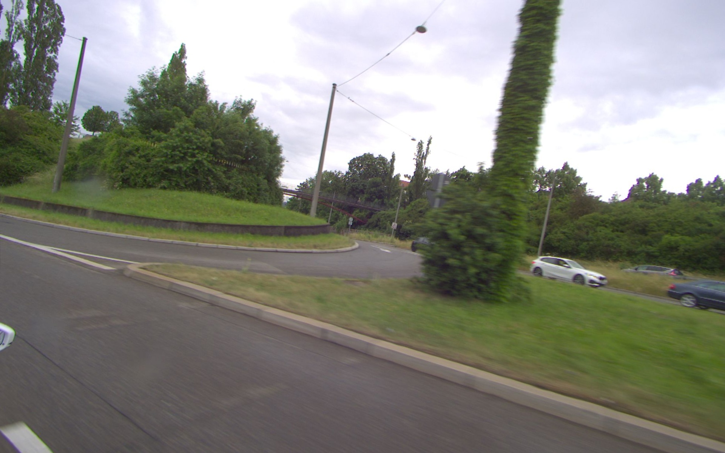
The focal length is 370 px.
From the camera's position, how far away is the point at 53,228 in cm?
1708

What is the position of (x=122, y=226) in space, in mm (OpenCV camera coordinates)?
(-11897, -487, 18338)

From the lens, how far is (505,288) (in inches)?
364

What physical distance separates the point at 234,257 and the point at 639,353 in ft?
41.1

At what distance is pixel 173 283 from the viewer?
7123 mm

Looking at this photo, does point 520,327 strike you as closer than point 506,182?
Yes

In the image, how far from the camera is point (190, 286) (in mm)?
7064

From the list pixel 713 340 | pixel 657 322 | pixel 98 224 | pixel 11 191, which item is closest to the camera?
pixel 713 340

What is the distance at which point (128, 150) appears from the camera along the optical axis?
25.0 m

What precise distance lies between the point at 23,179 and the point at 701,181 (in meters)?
85.7

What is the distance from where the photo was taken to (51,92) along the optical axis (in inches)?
2174

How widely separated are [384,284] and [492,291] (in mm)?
2994

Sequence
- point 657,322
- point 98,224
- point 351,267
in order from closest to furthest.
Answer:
point 657,322, point 351,267, point 98,224

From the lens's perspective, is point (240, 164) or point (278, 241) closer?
point (278, 241)

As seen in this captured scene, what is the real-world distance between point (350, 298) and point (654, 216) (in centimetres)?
5078

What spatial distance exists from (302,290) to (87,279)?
4202mm

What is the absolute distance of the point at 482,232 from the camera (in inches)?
339

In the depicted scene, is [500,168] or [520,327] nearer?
[520,327]

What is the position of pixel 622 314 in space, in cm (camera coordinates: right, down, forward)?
(634, 184, 914)

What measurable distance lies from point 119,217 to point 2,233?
20.1 ft

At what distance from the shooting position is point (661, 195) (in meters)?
59.7

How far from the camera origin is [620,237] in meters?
43.3

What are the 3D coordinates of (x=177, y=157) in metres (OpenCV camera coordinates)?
(-12.38, -5.06, 24.75)
